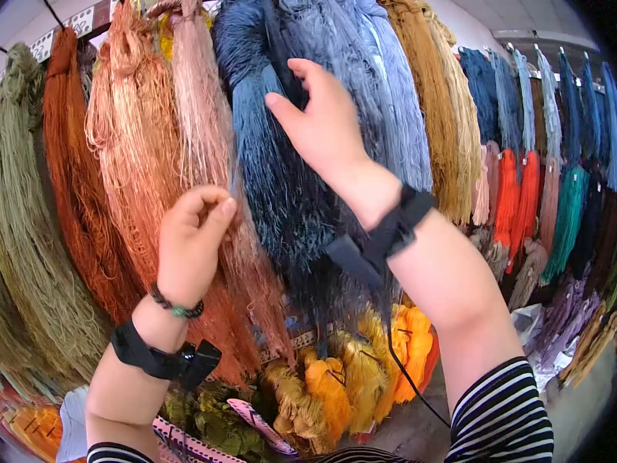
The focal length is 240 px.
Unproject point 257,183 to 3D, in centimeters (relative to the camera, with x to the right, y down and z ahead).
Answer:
(-6.0, -5.7, 27.2)

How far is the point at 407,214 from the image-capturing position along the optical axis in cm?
19.8

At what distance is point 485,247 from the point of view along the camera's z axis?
137.2cm

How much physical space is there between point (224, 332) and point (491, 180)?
1793mm

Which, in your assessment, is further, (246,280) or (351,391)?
(351,391)

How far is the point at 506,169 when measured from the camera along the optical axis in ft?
3.581

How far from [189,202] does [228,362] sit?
0.326 m

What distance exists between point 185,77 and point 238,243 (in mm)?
241

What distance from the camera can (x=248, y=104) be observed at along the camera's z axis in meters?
0.235

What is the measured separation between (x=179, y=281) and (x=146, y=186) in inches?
5.11

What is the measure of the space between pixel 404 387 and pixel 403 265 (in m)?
0.727

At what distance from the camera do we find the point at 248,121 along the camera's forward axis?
0.243 m

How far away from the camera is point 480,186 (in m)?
1.248

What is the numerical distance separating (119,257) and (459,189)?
647mm

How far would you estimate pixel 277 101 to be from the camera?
221 millimetres

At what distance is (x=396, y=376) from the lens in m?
0.626

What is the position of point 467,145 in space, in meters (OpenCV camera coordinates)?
(0.345, -0.182, 0.401)

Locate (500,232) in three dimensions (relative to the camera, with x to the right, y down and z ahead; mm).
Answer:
(1366, -1, 1267)

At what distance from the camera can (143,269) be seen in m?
0.257
